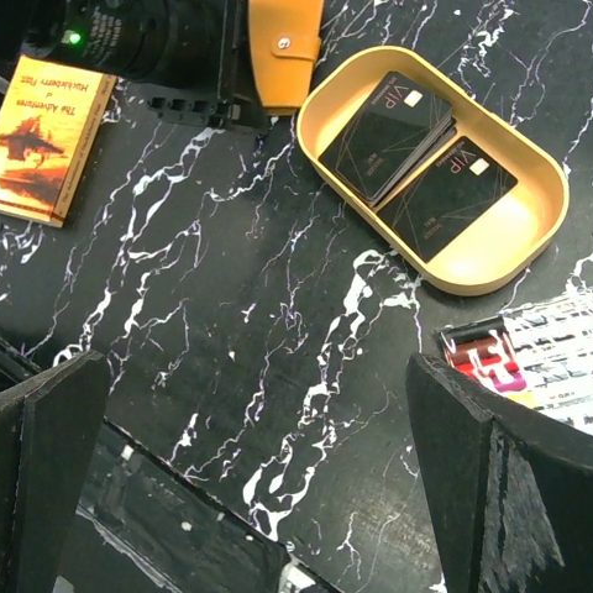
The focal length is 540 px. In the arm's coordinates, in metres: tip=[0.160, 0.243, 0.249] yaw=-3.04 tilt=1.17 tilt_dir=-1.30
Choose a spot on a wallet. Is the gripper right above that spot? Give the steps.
Wallet: at (297, 46)
Going straight down, the gripper lands at: (390, 412)
Error right in the image ~ -0.048 m
Error up in the image ~ 0.273 m
Image right, in the arm's axes = (cos(yaw), sin(yaw)) = (cos(-3.04), sin(-3.04)) = (-0.995, -0.101)
Image up, in the arm's axes = (-sin(yaw), cos(yaw)) = (0.101, -0.995)
Move = error right * image right + error up * image up = -0.048 * (-0.995, -0.101) + 0.273 * (0.101, -0.995) = (0.075, -0.267) m
New position = tip + move = (0.160, 0.243) + (0.075, -0.267) = (0.235, -0.024) m
Distance to move = sqrt(0.075**2 + (-0.267)**2) = 0.277 m
Lined up (within 0.02 m)? 0.277 >= 0.02, so no
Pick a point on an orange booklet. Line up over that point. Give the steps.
Orange booklet: at (35, 157)
Going straight down, the gripper lands at: (390, 412)
Error right in the image ~ -0.308 m
Error up in the image ~ 0.239 m
Image right, in the arm's axes = (cos(yaw), sin(yaw)) = (cos(-3.04), sin(-3.04)) = (-0.995, -0.101)
Image up, in the arm's axes = (-sin(yaw), cos(yaw)) = (0.101, -0.995)
Move = error right * image right + error up * image up = -0.308 * (-0.995, -0.101) + 0.239 * (0.101, -0.995) = (0.331, -0.207) m
New position = tip + move = (0.160, 0.243) + (0.331, -0.207) = (0.491, 0.036) m
Distance to move = sqrt(0.331**2 + (-0.207)**2) = 0.390 m
Lined up to begin with (within 0.02 m)? 0.390 >= 0.02, so no
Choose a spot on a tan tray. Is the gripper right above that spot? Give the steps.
Tan tray: at (508, 235)
Going straight down, the gripper lands at: (390, 412)
Error right in the image ~ 0.087 m
Error up in the image ~ 0.113 m
Image right, in the arm's axes = (cos(yaw), sin(yaw)) = (cos(-3.04), sin(-3.04)) = (-0.995, -0.101)
Image up, in the arm's axes = (-sin(yaw), cos(yaw)) = (0.101, -0.995)
Move = error right * image right + error up * image up = 0.087 * (-0.995, -0.101) + 0.113 * (0.101, -0.995) = (-0.075, -0.121) m
New position = tip + move = (0.160, 0.243) + (-0.075, -0.121) = (0.085, 0.122) m
Distance to move = sqrt((-0.075)**2 + (-0.121)**2) = 0.142 m
Lined up (within 0.02 m)? 0.142 >= 0.02, so no
